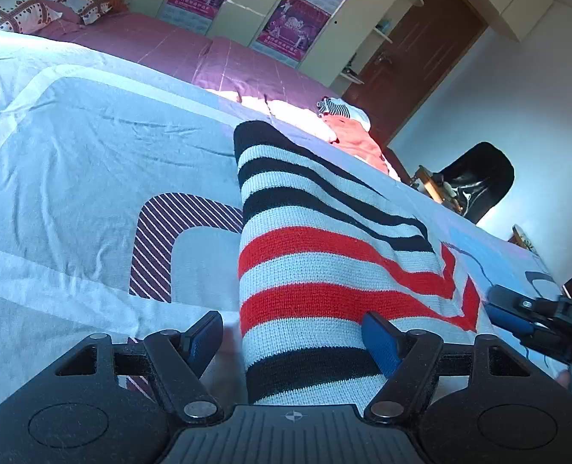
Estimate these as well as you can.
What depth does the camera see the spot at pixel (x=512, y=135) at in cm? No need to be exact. 226
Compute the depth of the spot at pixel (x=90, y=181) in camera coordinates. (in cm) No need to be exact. 18
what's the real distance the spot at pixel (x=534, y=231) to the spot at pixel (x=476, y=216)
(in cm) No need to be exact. 54
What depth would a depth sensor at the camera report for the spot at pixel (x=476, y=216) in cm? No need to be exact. 236
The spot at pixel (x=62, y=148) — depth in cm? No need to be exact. 18
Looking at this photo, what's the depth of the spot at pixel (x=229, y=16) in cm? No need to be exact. 193
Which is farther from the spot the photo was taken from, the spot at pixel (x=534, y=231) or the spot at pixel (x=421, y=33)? spot at pixel (x=421, y=33)
